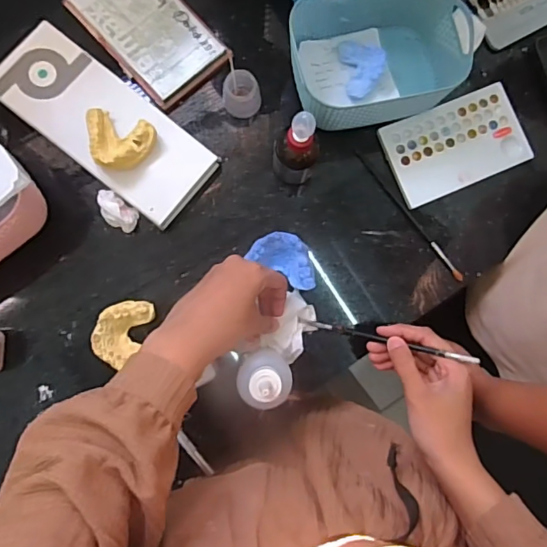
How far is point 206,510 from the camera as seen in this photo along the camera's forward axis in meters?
0.40

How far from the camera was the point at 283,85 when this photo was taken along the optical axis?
536 mm

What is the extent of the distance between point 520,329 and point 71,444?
1.448 feet

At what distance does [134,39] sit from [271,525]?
1.573 feet

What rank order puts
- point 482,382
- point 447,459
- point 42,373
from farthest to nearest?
point 42,373
point 482,382
point 447,459

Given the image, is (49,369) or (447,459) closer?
(447,459)

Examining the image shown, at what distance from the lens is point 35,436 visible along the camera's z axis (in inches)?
13.21

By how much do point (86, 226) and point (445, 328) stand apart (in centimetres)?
43.6

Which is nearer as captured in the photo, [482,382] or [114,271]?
[482,382]

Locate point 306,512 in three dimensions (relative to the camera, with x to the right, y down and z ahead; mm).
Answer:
(26, 177, 371)

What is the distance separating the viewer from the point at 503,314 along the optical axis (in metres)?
0.54

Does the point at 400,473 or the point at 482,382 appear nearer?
the point at 400,473

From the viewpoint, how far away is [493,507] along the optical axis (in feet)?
1.23

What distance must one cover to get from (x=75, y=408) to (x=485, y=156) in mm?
466

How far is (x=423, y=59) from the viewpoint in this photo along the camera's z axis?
1.764 ft

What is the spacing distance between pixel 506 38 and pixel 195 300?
47.4 centimetres

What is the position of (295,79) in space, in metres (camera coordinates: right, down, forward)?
(0.025, -0.210, 0.527)

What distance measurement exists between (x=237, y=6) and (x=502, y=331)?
1.550ft

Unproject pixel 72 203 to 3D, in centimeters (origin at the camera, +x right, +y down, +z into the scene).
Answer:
(-19.9, -7.1, 51.5)

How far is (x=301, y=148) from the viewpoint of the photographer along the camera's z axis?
0.44 meters

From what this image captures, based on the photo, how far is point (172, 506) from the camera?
1.368 ft

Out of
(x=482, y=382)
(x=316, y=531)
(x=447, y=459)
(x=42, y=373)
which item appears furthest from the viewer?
(x=42, y=373)

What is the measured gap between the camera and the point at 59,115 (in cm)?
50.5
